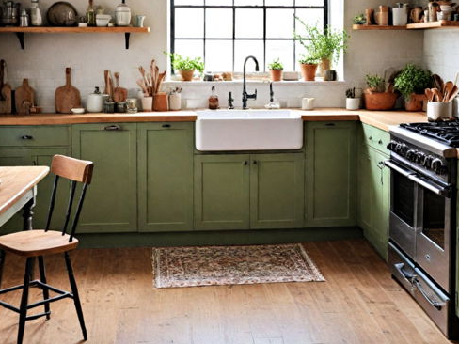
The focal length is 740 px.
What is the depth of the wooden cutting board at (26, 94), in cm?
592.2
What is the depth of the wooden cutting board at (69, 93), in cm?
603.1
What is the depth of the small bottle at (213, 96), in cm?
614.1
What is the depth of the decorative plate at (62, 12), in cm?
601.6
